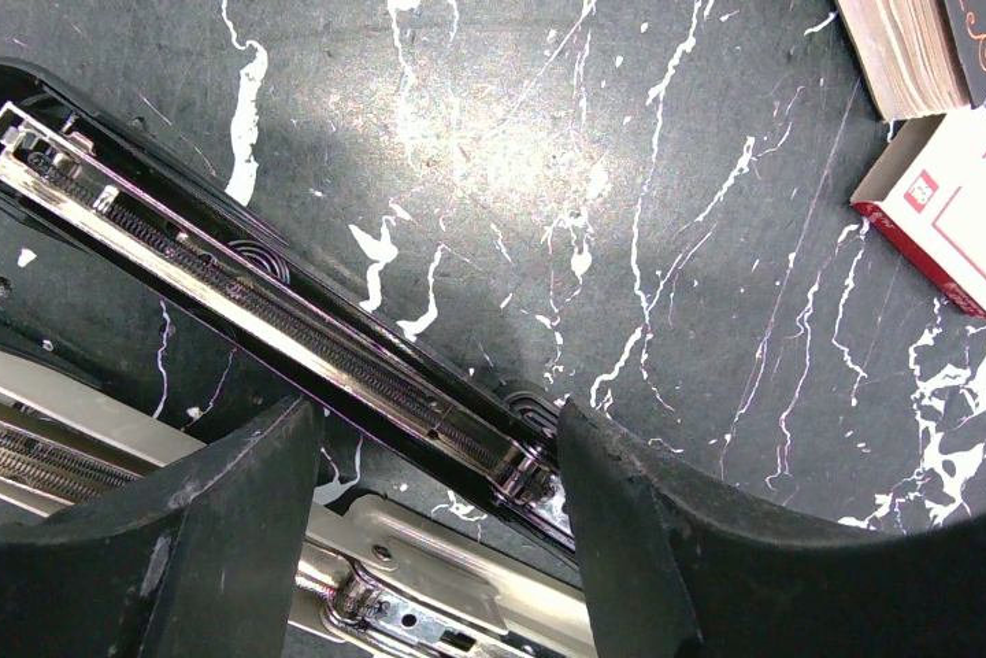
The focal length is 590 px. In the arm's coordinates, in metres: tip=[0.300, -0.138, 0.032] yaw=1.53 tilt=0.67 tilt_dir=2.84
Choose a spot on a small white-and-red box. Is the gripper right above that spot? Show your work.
Small white-and-red box: pixel (944, 195)
Going straight down, the gripper lands at: (430, 397)
Gap right in the picture ≈ 0.152 m
Gap up in the picture ≈ 0.053 m
Picture right, in the arm's axes = (cos(yaw), sin(yaw)) = (cos(1.53), sin(1.53)) = (0.041, 0.999)
Picture up, in the arm's axes = (-sin(yaw), cos(yaw)) = (-0.999, 0.041)
Move = gap right × picture right + gap up × picture up = 0.152 × (0.041, 0.999) + 0.053 × (-0.999, 0.041) = (-0.047, 0.154) m
New position = tip + move = (0.300, -0.138) + (-0.047, 0.154) = (0.253, 0.016) m
Length of the move = √((-0.047)² + 0.154²) = 0.161 m
Lined up (within 0.02 m)? 0.161 ≥ 0.02, so no
